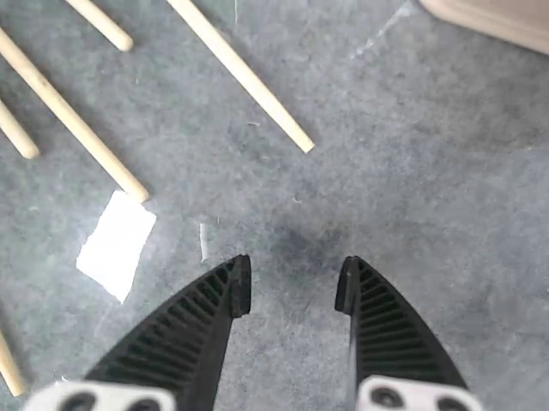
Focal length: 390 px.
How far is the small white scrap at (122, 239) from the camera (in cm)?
15.7
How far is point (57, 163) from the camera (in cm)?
14.5
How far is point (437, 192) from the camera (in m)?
0.139
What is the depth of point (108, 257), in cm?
15.0
